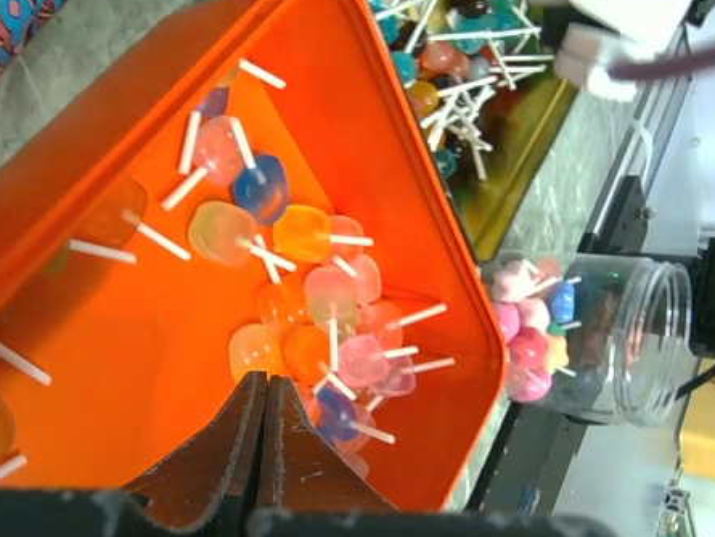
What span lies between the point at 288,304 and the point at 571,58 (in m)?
0.123

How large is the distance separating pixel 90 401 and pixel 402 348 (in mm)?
140

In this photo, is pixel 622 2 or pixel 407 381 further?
pixel 407 381

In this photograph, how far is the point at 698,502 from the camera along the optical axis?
84.8 cm

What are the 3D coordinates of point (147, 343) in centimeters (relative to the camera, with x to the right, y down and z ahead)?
(-6.6, 2.3, 19.1)

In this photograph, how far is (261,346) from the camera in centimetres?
22.9

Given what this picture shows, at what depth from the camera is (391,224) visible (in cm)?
25.0

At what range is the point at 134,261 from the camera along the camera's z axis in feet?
0.612

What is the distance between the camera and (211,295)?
0.693 feet

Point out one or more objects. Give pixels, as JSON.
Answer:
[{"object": "clear jar", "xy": [604, 335]}]

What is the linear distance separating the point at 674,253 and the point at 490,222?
1.711ft

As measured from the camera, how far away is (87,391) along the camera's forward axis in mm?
176

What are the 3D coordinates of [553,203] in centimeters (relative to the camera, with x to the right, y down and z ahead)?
(13.2, -4.4, 44.7)

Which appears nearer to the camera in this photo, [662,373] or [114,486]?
[114,486]

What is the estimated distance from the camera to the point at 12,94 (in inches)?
6.30

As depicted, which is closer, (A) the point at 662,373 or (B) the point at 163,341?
(B) the point at 163,341

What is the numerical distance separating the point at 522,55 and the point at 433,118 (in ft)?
0.248

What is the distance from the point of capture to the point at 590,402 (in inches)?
12.59
